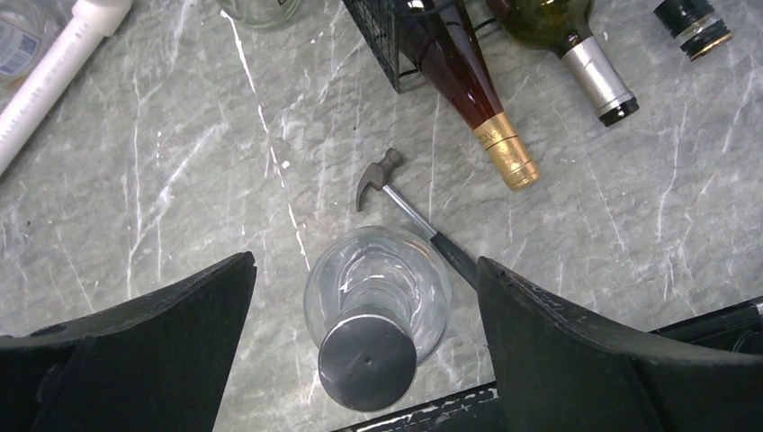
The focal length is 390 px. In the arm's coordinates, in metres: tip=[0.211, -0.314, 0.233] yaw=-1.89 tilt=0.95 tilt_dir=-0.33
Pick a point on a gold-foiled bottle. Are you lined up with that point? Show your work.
Gold-foiled bottle: at (435, 31)
Spot straight below the gripper: (368, 251)
Offset right in the image ≈ 0.051 m
Offset up in the image ≈ 0.176 m
Image right, in the arm's axes = (cos(yaw), sin(yaw)) = (cos(-1.89), sin(-1.89)) = (-0.314, -0.949)
Image up, in the arm's axes = (-sin(yaw), cos(yaw)) = (0.949, -0.314)
Move = offset right × image right + offset up × image up = 0.051 × (-0.314, -0.949) + 0.176 × (0.949, -0.314) = (0.151, -0.104) m
Target = tip + move = (0.211, -0.314) + (0.151, -0.104) = (0.362, -0.418) m
Distance to move = √(0.151² + (-0.104)²) = 0.183 m
Lined up (within 0.02 m)? 0.183 ≥ 0.02, so no
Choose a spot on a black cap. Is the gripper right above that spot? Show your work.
Black cap: at (366, 355)
Spot straight below the gripper: (368, 251)
Offset right in the image ≈ 0.001 m
Offset up in the image ≈ -0.029 m
Image right, in the arm's axes = (cos(yaw), sin(yaw)) = (cos(-1.89), sin(-1.89)) = (-0.314, -0.949)
Image up, in the arm's axes = (-sin(yaw), cos(yaw)) = (0.949, -0.314)
Move = offset right × image right + offset up × image up = 0.001 × (-0.314, -0.949) + (-0.029) × (0.949, -0.314) = (-0.028, 0.008) m
Target = tip + move = (0.211, -0.314) + (-0.028, 0.008) = (0.183, -0.306) m
Distance to move = √((-0.028)² + 0.008²) = 0.029 m
Lined up (within 0.02 m)? 0.029 ≥ 0.02, so no
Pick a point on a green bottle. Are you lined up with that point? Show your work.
Green bottle: at (547, 22)
Spot straight below the gripper: (368, 251)
Offset right in the image ≈ 0.139 m
Offset up in the image ≈ 0.185 m
Image right, in the arm's axes = (cos(yaw), sin(yaw)) = (cos(-1.89), sin(-1.89)) = (-0.314, -0.949)
Image up, in the arm's axes = (-sin(yaw), cos(yaw)) = (0.949, -0.314)
Move = offset right × image right + offset up × image up = 0.139 × (-0.314, -0.949) + 0.185 × (0.949, -0.314) = (0.132, -0.190) m
Target = tip + move = (0.211, -0.314) + (0.132, -0.190) = (0.343, -0.504) m
Distance to move = √(0.132² + (-0.190)²) = 0.231 m
Lined up (within 0.02 m)? 0.231 ≥ 0.02, so no
